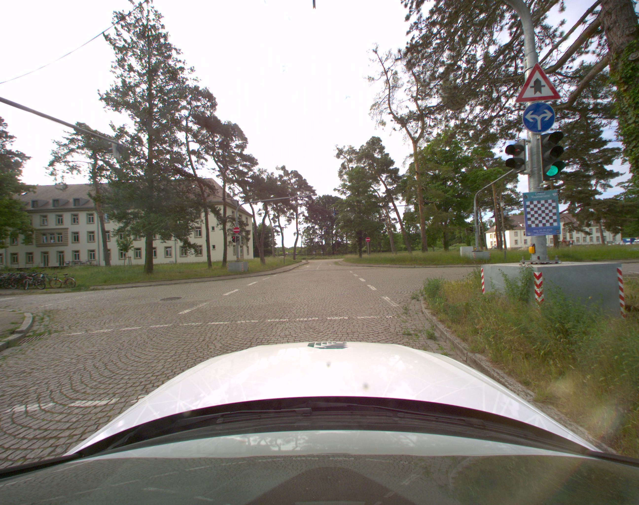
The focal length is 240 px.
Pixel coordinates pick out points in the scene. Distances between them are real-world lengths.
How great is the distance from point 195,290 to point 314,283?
19.6 ft

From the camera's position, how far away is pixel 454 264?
21.8m

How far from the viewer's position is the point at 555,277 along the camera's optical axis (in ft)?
13.3

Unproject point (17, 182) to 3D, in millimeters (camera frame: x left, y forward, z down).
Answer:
(26259, 20490, -5802)

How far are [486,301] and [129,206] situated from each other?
22317 mm

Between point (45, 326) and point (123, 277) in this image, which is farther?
point (123, 277)

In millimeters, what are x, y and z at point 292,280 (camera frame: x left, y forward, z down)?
(1908, 14390, 1730)

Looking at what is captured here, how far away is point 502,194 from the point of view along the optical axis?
51914mm

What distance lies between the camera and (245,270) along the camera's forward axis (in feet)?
71.6

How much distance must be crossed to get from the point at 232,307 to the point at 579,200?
128 ft

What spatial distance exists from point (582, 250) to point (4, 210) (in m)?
47.0

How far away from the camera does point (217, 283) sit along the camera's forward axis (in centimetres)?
1508

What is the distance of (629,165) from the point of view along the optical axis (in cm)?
547

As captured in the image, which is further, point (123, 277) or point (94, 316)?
point (123, 277)

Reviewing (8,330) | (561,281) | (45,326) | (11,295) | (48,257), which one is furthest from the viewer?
(48,257)

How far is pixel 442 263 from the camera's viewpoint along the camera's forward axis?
22.7 metres

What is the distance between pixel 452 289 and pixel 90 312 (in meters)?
11.3

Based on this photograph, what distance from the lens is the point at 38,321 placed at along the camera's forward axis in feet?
24.3

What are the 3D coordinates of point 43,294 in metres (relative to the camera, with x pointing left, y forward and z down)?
(16.26, 13.88, 2.47)

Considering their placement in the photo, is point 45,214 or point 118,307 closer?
point 118,307

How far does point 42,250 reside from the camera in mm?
45731

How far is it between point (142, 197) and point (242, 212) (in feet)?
121

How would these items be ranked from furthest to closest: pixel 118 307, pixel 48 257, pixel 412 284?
pixel 48 257 → pixel 412 284 → pixel 118 307
